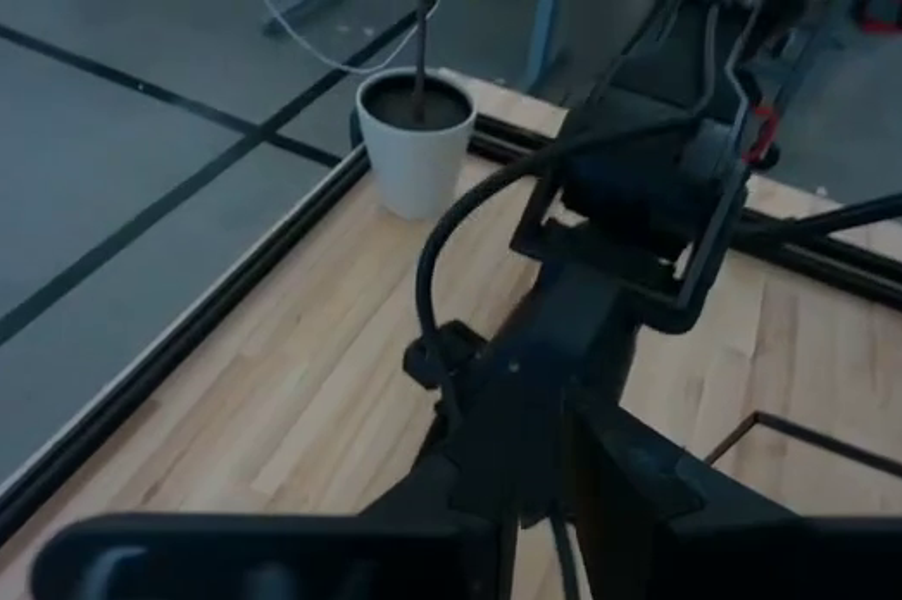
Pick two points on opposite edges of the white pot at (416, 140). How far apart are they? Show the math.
Real size: about 12.3 cm
Edge pixels: (369, 159), (472, 124)
Size in pixels = sqrt((472 - 369)^2 + (159 - 124)^2) = 109 px
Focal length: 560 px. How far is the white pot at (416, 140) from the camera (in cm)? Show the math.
Depth = focal length * real size / size in pixels = 560 * 12.3 / 109 = 63.2 cm
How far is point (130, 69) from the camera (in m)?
2.265
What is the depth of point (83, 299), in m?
1.537
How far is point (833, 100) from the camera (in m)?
2.747
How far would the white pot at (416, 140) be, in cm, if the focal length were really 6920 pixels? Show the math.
Depth = focal length * real size / size in pixels = 6920 * 12.3 / 109 = 780.9 cm
